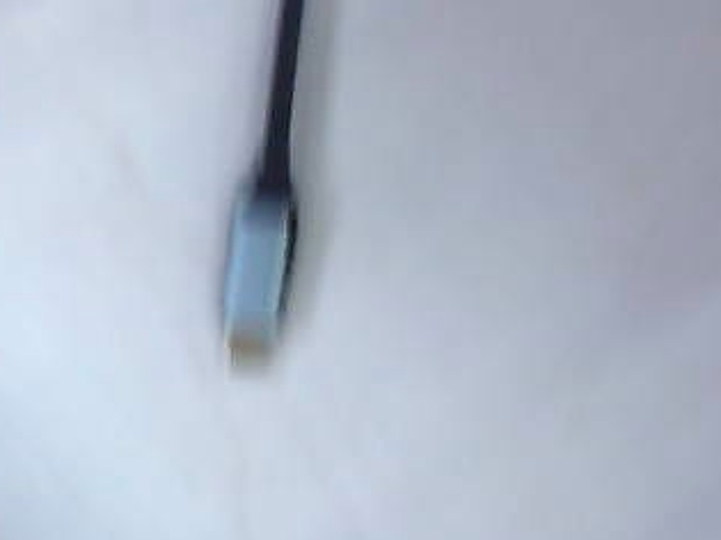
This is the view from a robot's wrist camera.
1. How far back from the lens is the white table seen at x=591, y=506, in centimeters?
18.0 centimeters.
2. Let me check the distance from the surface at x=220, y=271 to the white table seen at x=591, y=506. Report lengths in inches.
3.0 inches.
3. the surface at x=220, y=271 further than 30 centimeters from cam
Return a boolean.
False
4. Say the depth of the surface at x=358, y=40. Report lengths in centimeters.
19.7 centimeters.
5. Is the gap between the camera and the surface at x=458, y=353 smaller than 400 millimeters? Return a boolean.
True
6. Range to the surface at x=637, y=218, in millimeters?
189 millimeters.
